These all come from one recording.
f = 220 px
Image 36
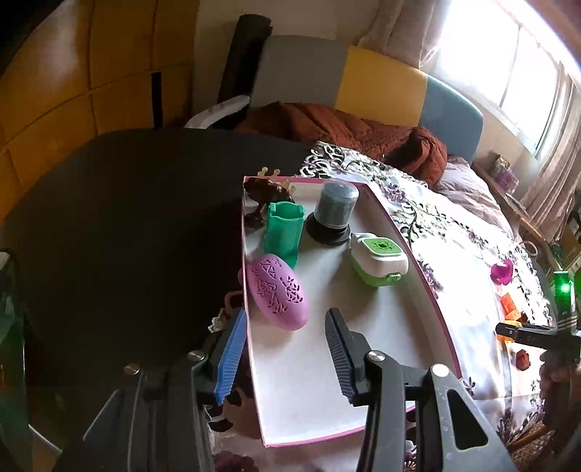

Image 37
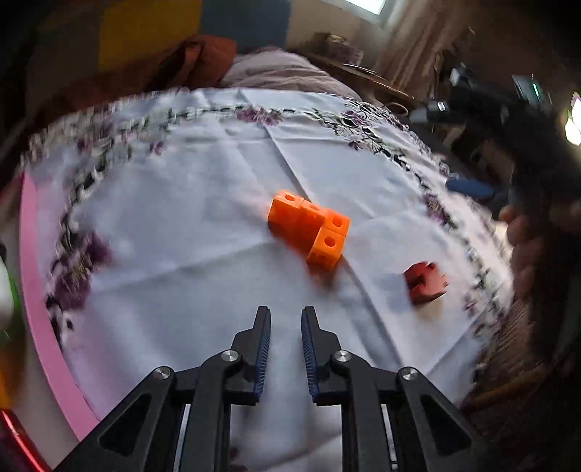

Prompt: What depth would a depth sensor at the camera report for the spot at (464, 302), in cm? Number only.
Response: 17.5

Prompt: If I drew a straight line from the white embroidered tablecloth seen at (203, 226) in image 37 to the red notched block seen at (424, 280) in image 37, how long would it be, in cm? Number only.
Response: 17.8

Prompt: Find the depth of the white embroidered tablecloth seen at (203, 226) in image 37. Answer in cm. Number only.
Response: 15.2

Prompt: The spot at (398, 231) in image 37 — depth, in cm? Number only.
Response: 20.4

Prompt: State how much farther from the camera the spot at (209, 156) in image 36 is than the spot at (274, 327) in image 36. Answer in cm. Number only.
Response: 18.0

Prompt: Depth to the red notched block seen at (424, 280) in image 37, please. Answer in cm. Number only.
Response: 15.8

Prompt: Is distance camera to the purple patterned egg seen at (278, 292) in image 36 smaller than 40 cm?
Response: Yes

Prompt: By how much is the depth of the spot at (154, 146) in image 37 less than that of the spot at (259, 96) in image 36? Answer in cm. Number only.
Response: 61.4

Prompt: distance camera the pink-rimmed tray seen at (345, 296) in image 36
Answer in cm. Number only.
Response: 21.6

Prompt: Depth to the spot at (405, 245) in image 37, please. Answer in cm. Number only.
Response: 19.5

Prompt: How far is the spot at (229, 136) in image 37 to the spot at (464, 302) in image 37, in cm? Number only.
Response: 31.6

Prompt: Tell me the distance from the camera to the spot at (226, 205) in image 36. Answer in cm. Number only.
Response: 28.0

